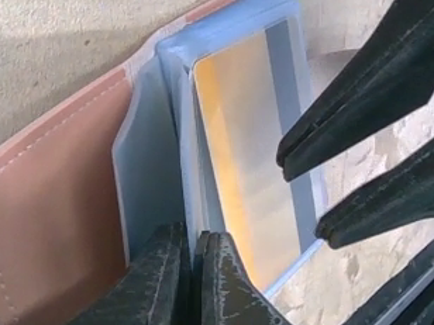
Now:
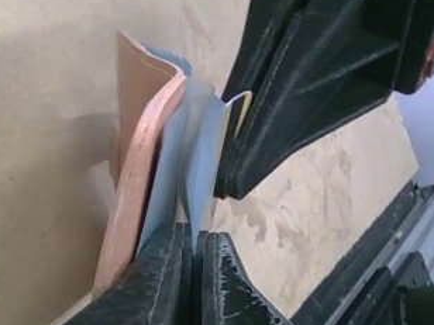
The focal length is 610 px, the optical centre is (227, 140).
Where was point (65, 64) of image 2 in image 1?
out of view
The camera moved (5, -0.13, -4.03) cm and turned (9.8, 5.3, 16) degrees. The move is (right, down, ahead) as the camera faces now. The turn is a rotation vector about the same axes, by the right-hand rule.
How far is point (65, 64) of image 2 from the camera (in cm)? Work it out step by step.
Match in image 1: out of view, so can't triangulate
Estimated depth ≈ 27.6 cm
